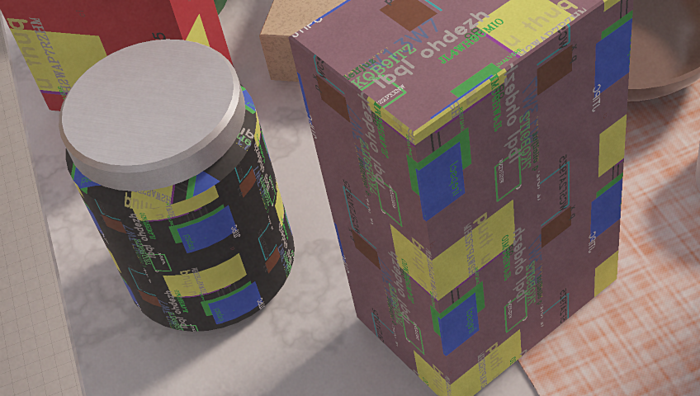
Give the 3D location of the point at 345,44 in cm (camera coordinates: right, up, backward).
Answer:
(-0.2, 5.1, -38.1)

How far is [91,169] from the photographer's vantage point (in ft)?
1.475

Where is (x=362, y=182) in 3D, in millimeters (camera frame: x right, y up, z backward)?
(5, 5, -412)

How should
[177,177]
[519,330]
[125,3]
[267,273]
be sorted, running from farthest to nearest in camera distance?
[125,3], [267,273], [519,330], [177,177]

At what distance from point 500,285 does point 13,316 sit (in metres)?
1.397

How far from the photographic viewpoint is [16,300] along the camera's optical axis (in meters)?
1.734

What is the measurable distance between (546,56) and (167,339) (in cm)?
24.0

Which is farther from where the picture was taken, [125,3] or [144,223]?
[125,3]

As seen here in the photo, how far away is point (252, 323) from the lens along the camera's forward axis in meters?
0.526

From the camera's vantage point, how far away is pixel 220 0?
0.669 m

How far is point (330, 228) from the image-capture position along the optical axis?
55.6 centimetres

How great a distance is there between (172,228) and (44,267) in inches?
53.78

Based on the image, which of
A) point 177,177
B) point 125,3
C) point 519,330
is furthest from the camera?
point 125,3

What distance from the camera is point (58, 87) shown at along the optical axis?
0.619 m

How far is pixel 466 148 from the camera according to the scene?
37.4cm

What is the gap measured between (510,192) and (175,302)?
171 millimetres

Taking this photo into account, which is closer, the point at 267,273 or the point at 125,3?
the point at 267,273

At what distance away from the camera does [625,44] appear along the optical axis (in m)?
0.402

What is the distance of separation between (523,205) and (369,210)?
5.6 cm

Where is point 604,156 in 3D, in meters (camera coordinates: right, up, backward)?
(0.097, 0.016, -0.438)

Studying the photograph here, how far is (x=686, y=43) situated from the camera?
0.592 m

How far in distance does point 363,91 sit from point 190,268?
153 millimetres
